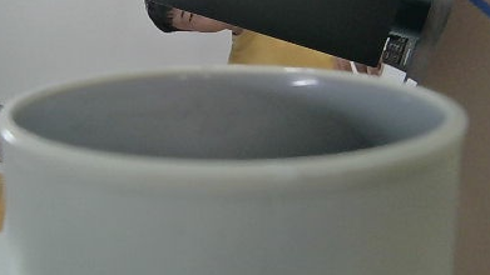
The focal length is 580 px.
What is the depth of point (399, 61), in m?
1.02
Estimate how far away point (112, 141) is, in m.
0.14
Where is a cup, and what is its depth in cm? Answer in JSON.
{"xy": [229, 210], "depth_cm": 7.7}
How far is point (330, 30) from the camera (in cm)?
76.2
